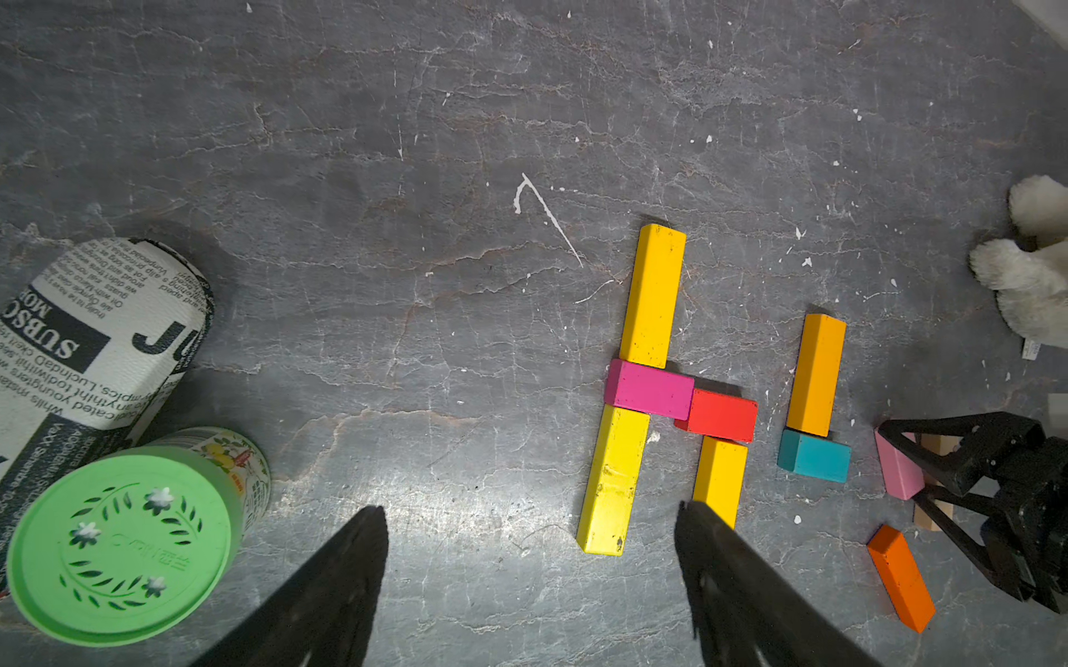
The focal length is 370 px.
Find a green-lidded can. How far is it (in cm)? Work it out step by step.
Pixel: (128, 538)
Edge pixels: (109, 455), (177, 622)
Size in the image = sqrt((177 - 109)**2 + (622 - 455)**2) = 180 px
True size ~ 6.7 cm
Distance from the camera = focal length * true size / size in the image = 370 * 6.7 / 180 = 13.8 cm
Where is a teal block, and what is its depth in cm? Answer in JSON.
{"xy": [814, 457], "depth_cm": 29.6}
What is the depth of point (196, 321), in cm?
16.9
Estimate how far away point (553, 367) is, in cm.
24.9
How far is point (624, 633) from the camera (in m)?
0.26
